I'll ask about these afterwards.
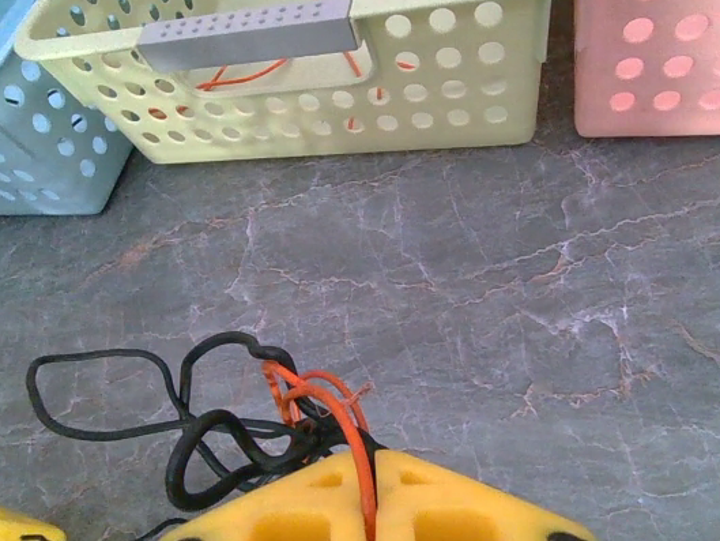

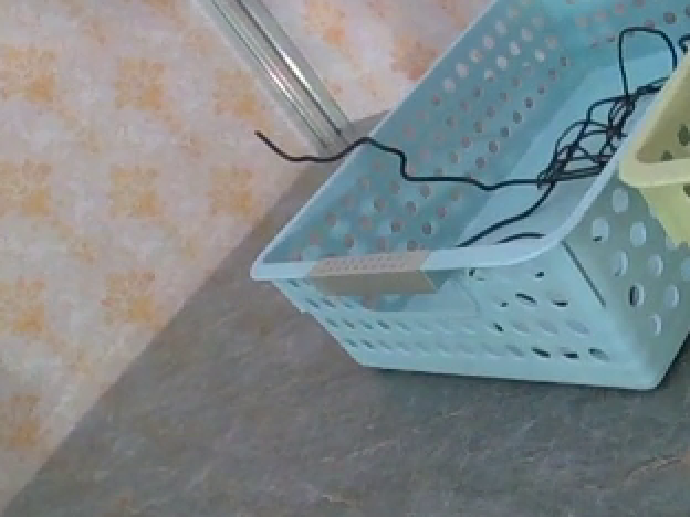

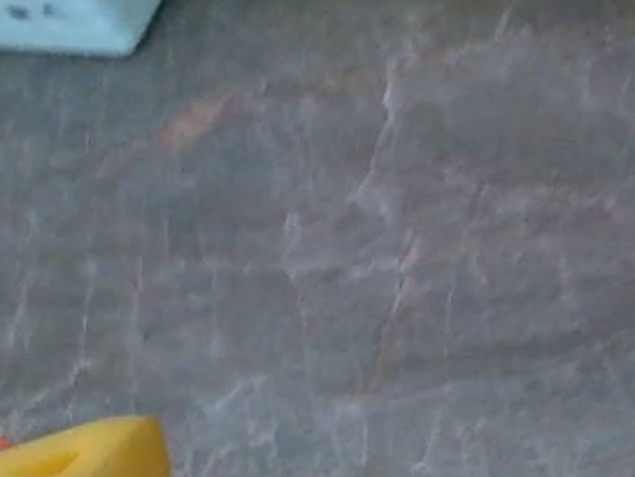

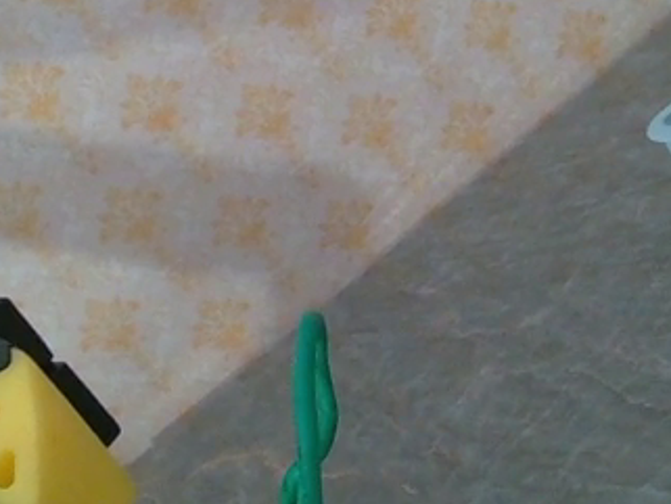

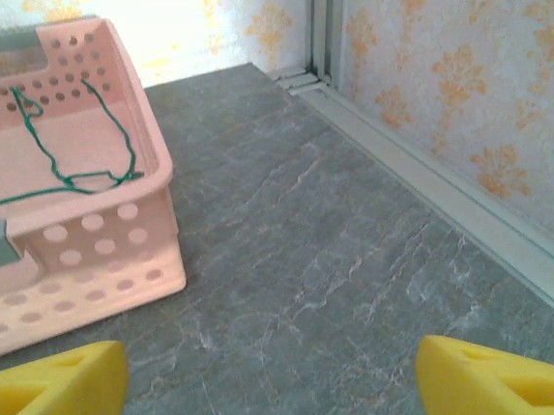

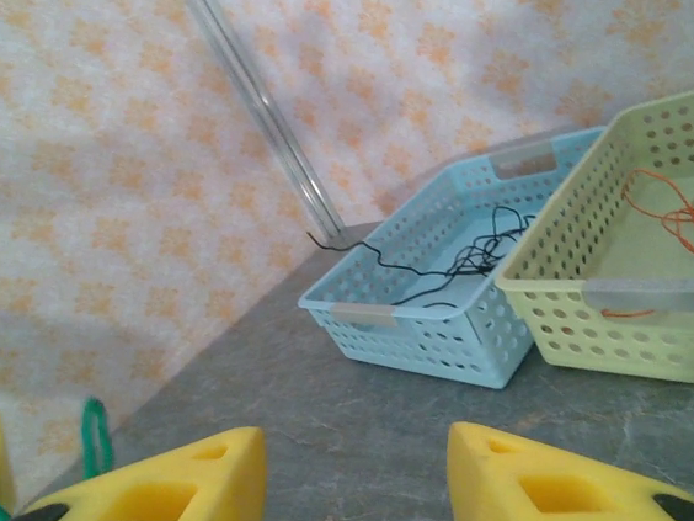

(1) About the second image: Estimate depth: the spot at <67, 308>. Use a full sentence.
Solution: Looking through the camera, the spot at <67, 308> is about 73.6 cm away.
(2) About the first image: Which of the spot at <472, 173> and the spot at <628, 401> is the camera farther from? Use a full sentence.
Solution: Between the spot at <472, 173> and the spot at <628, 401>, the greater distance from the camera belongs to the spot at <472, 173>.
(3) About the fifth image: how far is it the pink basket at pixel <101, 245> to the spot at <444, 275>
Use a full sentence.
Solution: Going straight from the pink basket at pixel <101, 245> to the spot at <444, 275> covers 17.9 cm.
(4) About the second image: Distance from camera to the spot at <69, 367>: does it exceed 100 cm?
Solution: No.
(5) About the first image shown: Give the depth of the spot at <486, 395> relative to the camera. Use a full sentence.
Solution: The z-distance from the camera to the spot at <486, 395> is 18.0 cm.
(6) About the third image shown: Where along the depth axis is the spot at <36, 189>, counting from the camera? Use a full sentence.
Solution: Seen from the camera, the spot at <36, 189> lies at a depth of 27.9 cm.
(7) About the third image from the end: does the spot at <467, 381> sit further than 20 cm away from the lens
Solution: Yes.
